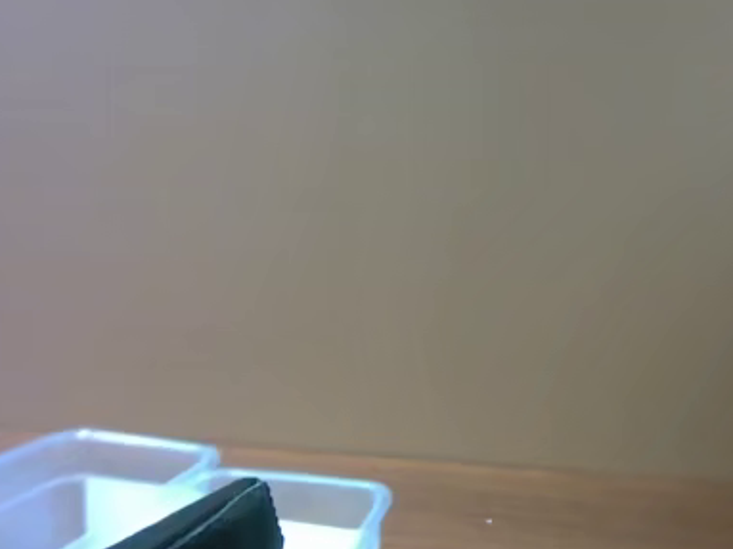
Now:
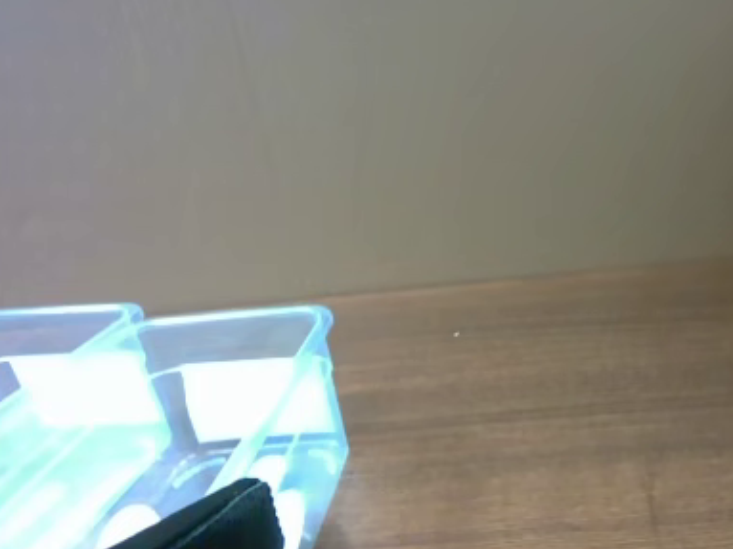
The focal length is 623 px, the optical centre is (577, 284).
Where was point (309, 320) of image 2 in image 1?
[370, 497]
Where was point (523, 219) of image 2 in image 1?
[569, 415]
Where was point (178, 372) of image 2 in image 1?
hidden
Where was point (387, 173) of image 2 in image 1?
[454, 353]
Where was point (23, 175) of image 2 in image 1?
[144, 302]
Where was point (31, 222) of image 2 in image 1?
[134, 343]
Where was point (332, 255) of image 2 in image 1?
[386, 418]
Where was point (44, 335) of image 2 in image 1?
[127, 462]
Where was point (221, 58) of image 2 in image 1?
[338, 235]
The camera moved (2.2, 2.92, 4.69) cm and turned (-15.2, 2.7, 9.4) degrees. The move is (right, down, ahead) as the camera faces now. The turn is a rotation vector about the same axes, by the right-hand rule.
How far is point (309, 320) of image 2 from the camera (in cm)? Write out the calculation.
Same point in image 1: (370, 497)
Lens distortion: small
With the camera's turn undone = (370, 497) rotated by (15.2, -2.7, -9.4) degrees = (373, 358)
Disparity in x = 373 - 309 = 64 px
Pixels from centre = 373 - 577 = -204 px
Depth = (focal length * move right - pixels from centre * move ahead) / disparity = (623 * 2.2 - (-204) * 4.69) / 64 = (1370.6 - (-956.76)) / 64 = 2327.36 / 64 = 36.4 cm
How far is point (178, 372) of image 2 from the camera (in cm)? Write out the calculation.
Same point in image 1: hidden, so can't triangulate
Estimated depth ≈ 38.6 cm
